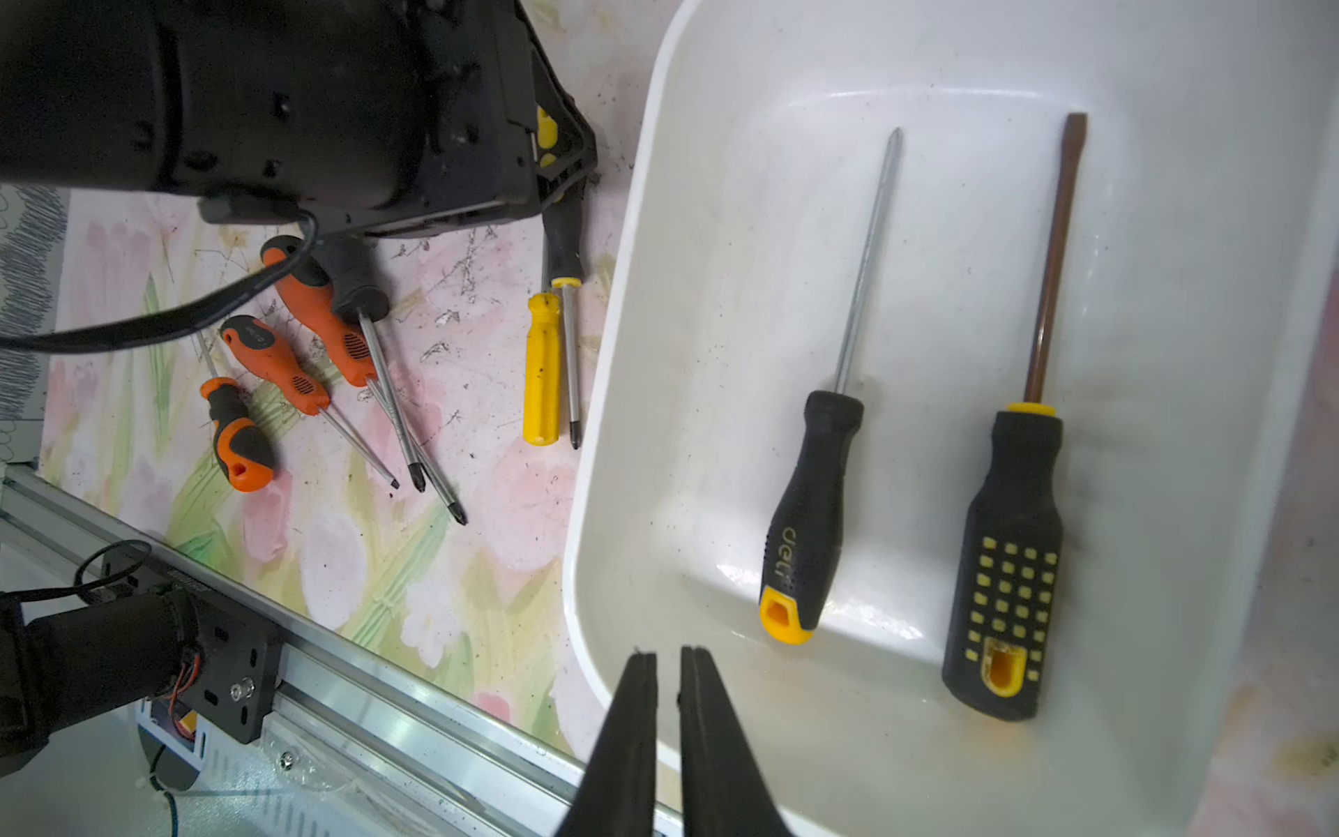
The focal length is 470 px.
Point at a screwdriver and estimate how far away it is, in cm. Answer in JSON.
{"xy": [1011, 536], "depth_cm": 15.0}
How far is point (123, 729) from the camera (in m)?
0.354
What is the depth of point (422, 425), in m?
0.271
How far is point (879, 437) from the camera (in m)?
0.185
